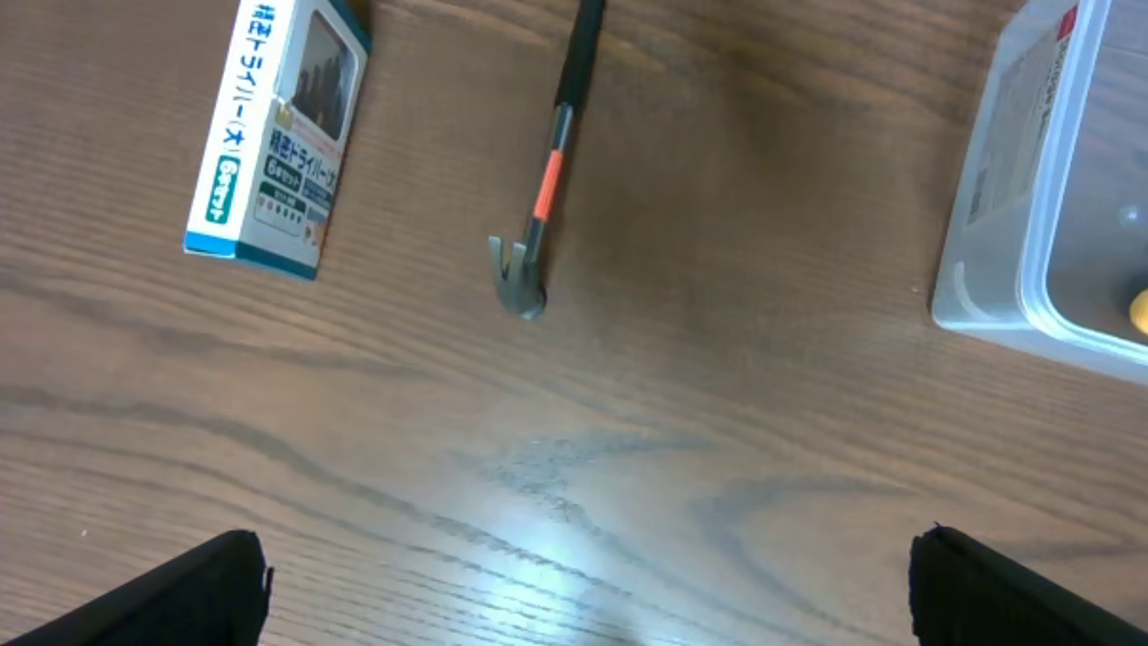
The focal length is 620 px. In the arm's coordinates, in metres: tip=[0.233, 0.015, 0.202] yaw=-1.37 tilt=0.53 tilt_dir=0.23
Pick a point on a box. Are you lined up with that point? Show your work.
Box: at (285, 107)
Going straight down, the gripper lands at: (612, 442)
Error right in the image ≈ -0.137 m
Error up in the image ≈ 0.143 m
Image right, in the arm's axes = (cos(yaw), sin(yaw)) = (cos(-1.37), sin(-1.37)) = (0.199, -0.980)
Image up, in the arm's axes = (-sin(yaw), cos(yaw)) = (0.980, 0.199)
Move = error right × image right + error up × image up = -0.137 × (0.199, -0.980) + 0.143 × (0.980, 0.199) = (0.113, 0.163) m
Target = tip + move = (0.233, 0.015) + (0.113, 0.163) = (0.346, 0.178) m
Length of the move = √(0.113² + 0.163²) = 0.198 m
Lined up (within 0.02 m)? 0.198 ≥ 0.02, so no
